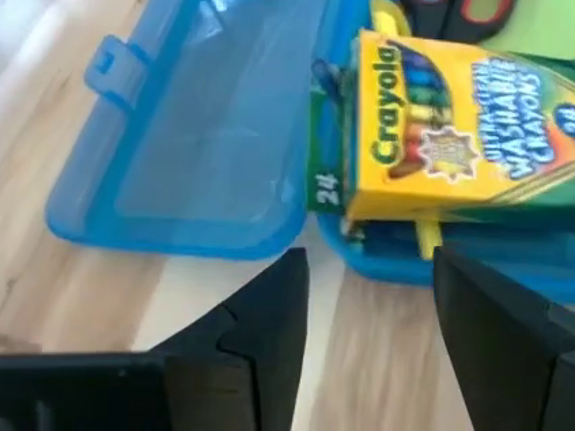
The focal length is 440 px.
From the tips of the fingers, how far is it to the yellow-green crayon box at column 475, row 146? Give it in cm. 8.3 cm.
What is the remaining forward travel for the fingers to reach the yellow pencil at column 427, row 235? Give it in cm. 6.6 cm.
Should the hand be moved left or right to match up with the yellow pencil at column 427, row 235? Right.
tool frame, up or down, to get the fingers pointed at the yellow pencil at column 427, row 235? Down.
